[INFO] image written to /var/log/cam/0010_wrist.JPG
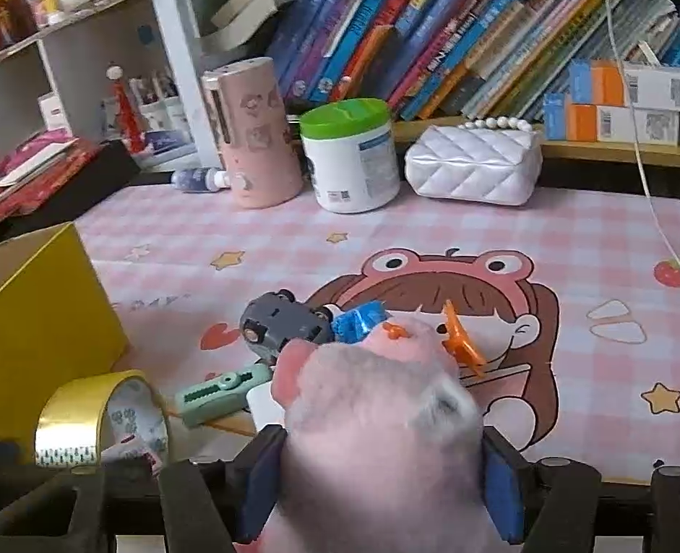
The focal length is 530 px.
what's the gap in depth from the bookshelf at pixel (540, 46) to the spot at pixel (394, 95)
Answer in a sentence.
The gap is 12.9 centimetres.
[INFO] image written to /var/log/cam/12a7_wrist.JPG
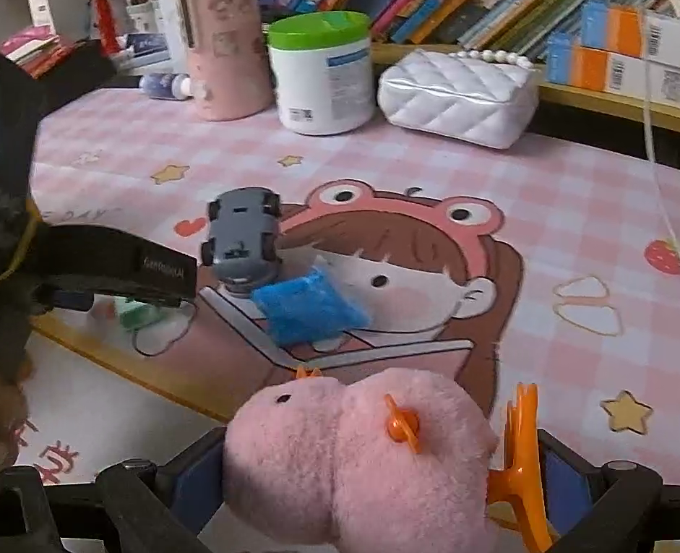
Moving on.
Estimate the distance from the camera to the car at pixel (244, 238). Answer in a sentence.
Its depth is about 30.0 centimetres.
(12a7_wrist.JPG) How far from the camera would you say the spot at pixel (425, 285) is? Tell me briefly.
Close to 31.2 centimetres.
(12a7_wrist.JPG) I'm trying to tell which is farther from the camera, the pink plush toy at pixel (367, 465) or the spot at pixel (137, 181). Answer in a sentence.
My answer is the spot at pixel (137, 181).
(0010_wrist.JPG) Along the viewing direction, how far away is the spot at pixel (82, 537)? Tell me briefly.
6.4 centimetres or so.
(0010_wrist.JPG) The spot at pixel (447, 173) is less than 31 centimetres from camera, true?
No.
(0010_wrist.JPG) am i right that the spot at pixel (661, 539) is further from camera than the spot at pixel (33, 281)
No.
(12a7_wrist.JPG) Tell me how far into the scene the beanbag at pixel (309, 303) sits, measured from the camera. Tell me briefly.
28.0 centimetres from the camera.
